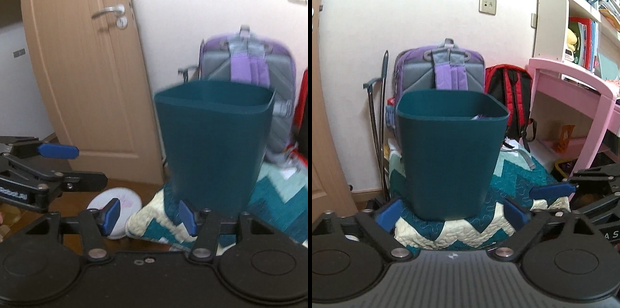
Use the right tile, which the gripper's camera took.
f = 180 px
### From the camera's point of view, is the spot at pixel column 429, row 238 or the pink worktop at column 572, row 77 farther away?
pink worktop at column 572, row 77

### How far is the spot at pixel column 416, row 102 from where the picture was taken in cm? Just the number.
44.3

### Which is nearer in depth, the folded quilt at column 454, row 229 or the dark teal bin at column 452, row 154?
dark teal bin

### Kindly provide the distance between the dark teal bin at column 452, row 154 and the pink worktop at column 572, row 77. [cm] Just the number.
61.5

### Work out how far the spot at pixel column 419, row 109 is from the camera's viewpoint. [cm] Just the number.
45.6

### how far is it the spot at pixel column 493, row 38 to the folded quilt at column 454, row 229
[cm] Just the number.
76.5

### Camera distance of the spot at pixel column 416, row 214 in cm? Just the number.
42.6

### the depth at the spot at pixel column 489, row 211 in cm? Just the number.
48.5

